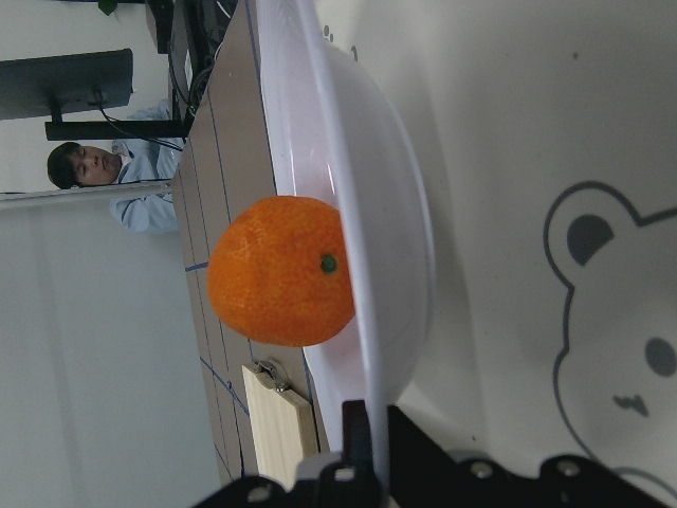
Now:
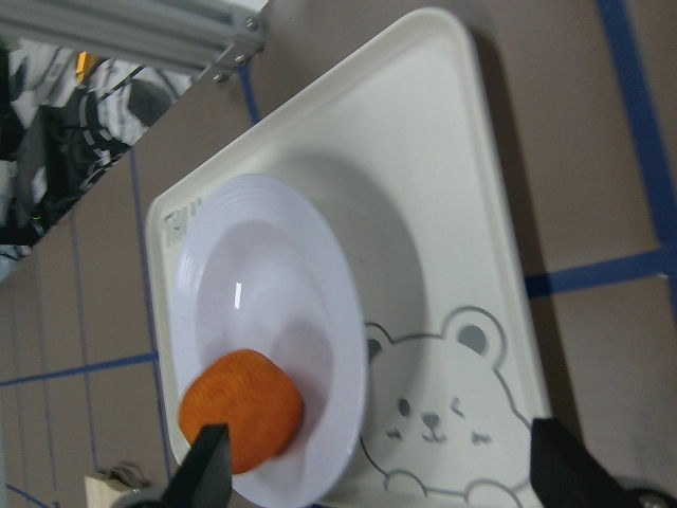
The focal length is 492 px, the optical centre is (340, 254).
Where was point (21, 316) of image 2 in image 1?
[190, 207]
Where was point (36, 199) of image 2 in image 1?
[188, 86]
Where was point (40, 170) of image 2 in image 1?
[187, 53]
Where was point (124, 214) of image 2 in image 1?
[246, 77]
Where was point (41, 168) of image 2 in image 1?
[187, 50]
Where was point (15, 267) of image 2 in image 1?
[180, 158]
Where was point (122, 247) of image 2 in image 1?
[248, 119]
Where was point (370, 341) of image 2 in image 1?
[589, 224]
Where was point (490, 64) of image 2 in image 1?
out of view
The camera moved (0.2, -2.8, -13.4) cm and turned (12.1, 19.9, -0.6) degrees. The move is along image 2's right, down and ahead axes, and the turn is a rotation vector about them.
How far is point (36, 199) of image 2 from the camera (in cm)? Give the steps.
Match in image 1: (188, 86)
Lens distortion: small
With the camera's turn undone = (188, 86) rotated by (-12.1, -19.9, 0.6) degrees = (-15, 174)
Parallax in x = -15 - 36 = -51 px
Pixels from centre = -15 - 340 = -355 px
Depth = (focal length · move right - pixels from centre · move ahead) / parallax = (492 · 0.2 - (-355) · (-13.4)) / (-51) = (98.4 - 4757) / (-51) = -4658.6 / (-51) = 91.3 cm
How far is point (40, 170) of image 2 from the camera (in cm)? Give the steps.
Match in image 1: (187, 53)
Lens distortion: small
With the camera's turn undone = (187, 53) rotated by (-12.1, -19.9, 0.6) degrees = (-12, 139)
Parallax in x = -12 - 40 = -52 px
Pixels from centre = -12 - 340 = -352 px
Depth = (focal length · move right - pixels from centre · move ahead) / parallax = (492 · 0.2 - (-352) · (-13.4)) / (-52) = (98.4 - 4716.8) / (-52) = -4618.4 / (-52) = 88.8 cm
